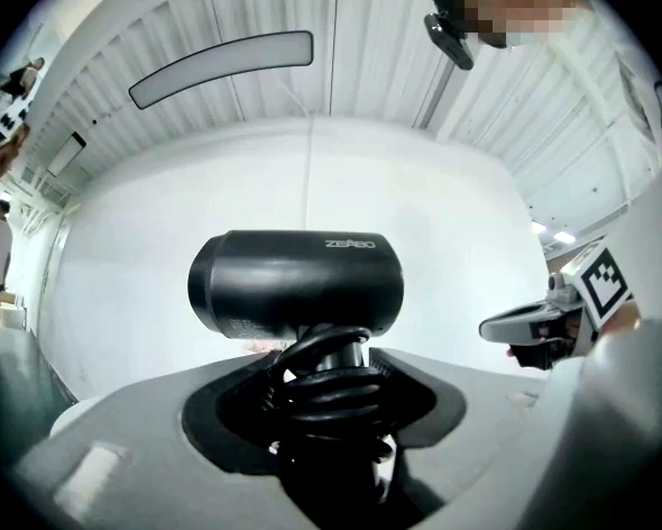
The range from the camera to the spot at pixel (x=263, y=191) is 84.7 cm.
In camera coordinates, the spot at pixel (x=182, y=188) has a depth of 86.7 cm.
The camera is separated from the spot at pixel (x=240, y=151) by 97.6 cm.
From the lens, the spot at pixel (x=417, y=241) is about 77.7 cm away.
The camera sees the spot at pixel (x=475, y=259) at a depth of 76.1 cm.
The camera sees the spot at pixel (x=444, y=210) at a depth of 85.8 cm.
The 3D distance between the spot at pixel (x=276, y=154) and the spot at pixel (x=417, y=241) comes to 99.8 cm.
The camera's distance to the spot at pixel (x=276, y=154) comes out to 95.4 cm.
